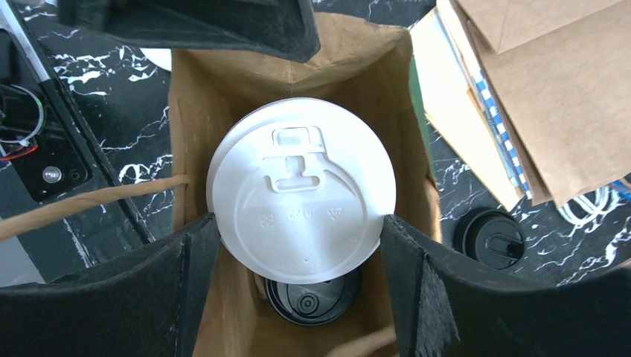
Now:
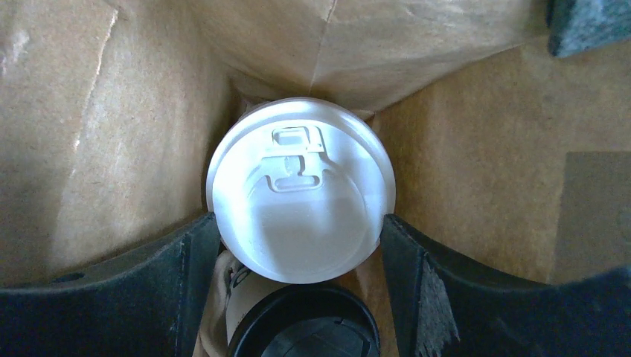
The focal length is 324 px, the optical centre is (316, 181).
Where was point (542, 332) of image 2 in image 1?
on the gripper
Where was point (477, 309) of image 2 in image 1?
on the gripper
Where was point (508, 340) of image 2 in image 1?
on the gripper
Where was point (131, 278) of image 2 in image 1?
on the gripper
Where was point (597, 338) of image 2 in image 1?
on the gripper
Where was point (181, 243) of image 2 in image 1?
on the gripper
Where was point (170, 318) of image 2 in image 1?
on the gripper
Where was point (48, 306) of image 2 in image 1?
on the gripper
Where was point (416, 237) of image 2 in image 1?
on the gripper
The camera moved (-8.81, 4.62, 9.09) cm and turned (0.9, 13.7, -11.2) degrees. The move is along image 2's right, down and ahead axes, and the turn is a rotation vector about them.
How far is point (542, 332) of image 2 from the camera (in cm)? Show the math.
In image 1: it moves with the camera, so can't triangulate
Depth ≈ 4.9 cm
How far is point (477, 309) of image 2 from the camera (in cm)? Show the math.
In image 1: it moves with the camera, so can't triangulate
Depth ≈ 6.2 cm
